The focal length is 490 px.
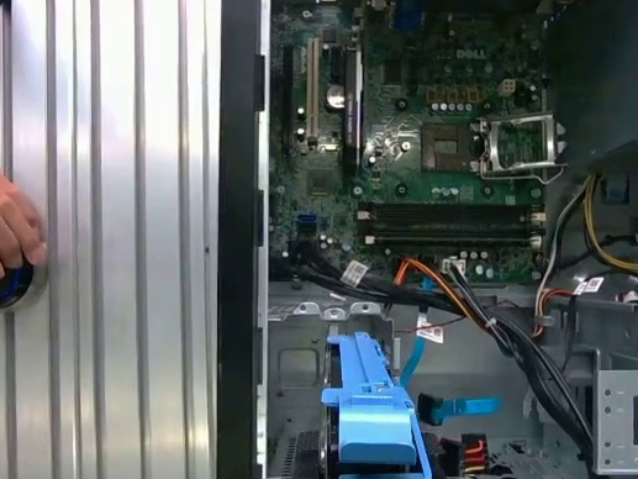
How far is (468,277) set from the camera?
1.377 feet

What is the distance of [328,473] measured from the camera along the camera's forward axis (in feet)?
0.380

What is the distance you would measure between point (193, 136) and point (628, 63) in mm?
348

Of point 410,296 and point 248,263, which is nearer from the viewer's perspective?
point 248,263

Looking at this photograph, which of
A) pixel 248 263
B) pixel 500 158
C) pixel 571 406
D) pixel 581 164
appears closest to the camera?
pixel 248 263

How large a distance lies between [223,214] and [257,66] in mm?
85

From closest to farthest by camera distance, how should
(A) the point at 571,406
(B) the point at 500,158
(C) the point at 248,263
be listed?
(C) the point at 248,263
(A) the point at 571,406
(B) the point at 500,158

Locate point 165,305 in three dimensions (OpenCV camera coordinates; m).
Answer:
(-0.138, 0.060, 0.445)

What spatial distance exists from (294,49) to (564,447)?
0.407 m

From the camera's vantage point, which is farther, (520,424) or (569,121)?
(520,424)

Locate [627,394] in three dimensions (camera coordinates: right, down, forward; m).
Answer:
(0.180, 0.090, 0.273)

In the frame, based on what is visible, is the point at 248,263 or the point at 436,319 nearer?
the point at 248,263

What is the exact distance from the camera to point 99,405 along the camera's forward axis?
1.451 ft

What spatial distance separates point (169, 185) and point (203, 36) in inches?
5.59

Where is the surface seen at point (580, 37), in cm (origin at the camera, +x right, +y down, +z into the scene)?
(20.8, -16.0, 38.9)

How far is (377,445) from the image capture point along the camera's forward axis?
0.354 ft

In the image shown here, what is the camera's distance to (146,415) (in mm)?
442

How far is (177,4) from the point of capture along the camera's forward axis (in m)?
0.465

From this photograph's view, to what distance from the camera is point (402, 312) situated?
1.428 feet

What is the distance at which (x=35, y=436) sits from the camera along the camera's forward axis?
0.437 m

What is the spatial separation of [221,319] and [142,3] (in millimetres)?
347

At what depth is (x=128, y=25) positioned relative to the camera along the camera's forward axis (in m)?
0.463

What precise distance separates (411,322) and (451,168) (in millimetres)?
141
